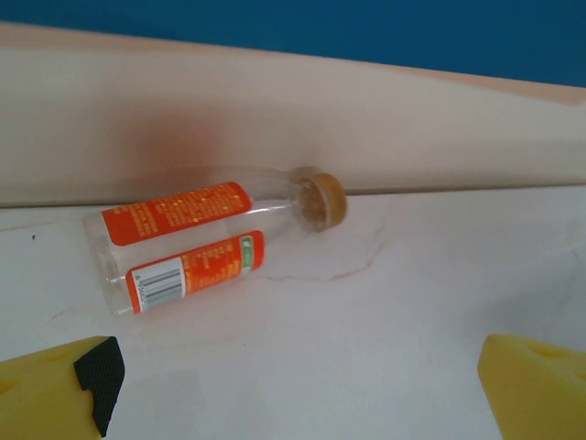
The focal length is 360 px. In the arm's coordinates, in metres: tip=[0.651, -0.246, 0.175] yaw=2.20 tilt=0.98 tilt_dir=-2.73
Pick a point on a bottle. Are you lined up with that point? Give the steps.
Bottle: at (161, 249)
Where the gripper would land if it went straight down: (225, 388)
Offset right in the image ~ -0.044 m
Offset up in the image ~ 0.058 m
Image right, in the arm's axes = (cos(yaw), sin(yaw)) = (cos(2.20), sin(2.20)) = (-0.589, 0.808)
Image up, in the arm's axes = (-sin(yaw), cos(yaw)) = (-0.808, -0.589)
Move = offset right * image right + offset up * image up = -0.044 * (-0.589, 0.808) + 0.058 * (-0.808, -0.589) = (-0.021, -0.070) m
New position = tip + move = (0.651, -0.246) + (-0.021, -0.070) = (0.630, -0.316) m
Distance to move = sqrt((-0.021)**2 + (-0.070)**2) = 0.073 m
Lined up (within 0.02 m)? 0.073 >= 0.02, so no
